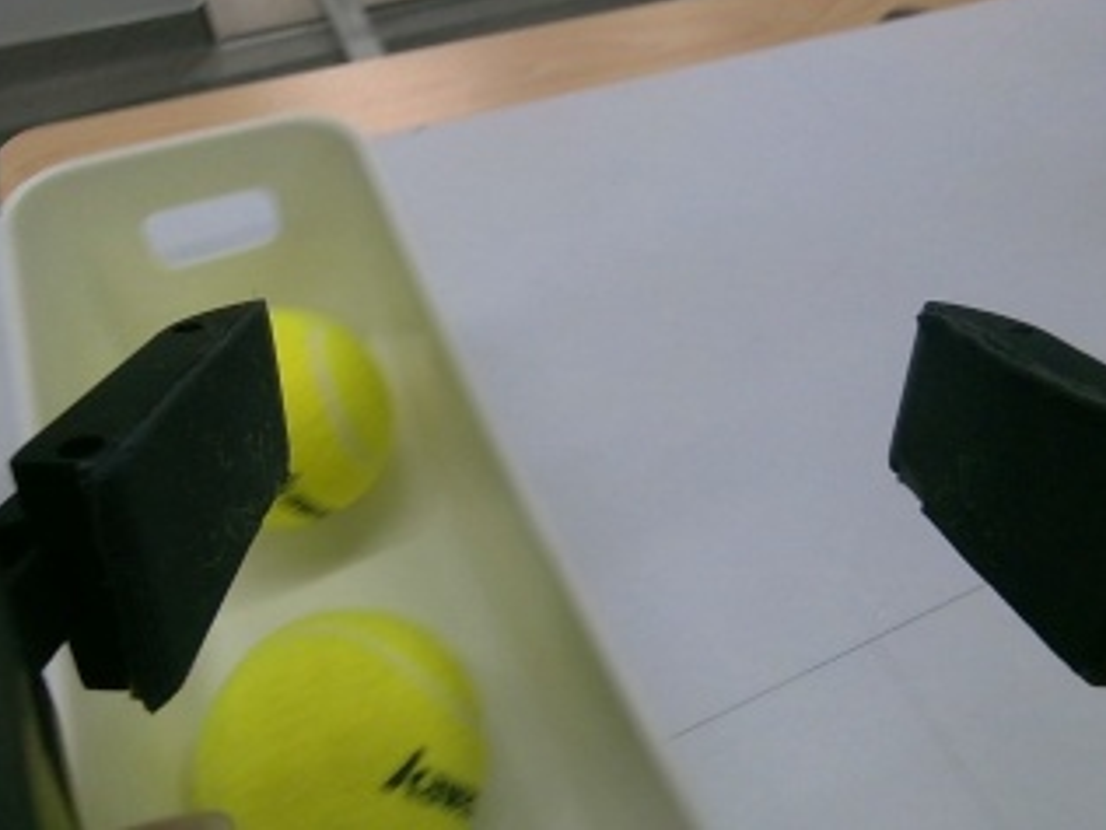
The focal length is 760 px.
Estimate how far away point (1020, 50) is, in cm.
44.6
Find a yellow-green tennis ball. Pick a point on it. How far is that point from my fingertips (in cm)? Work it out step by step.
Where the fingertips would meet: at (575, 377), depth ≈ 10.8 cm
Yellow-green tennis ball: at (337, 747), depth ≈ 17.1 cm
Forward = object depth - fingertip depth = 17.1 - 10.8 = 6.3 cm
Right of the fingertips ≈ -5.1 cm
Down from the fingertips ≈ 8.1 cm
Distance = √(forward² + right² + down²) = √(6.3² + (-5.1)² + 8.1²) = 11.5 cm
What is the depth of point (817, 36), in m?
0.49
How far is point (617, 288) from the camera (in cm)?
32.1
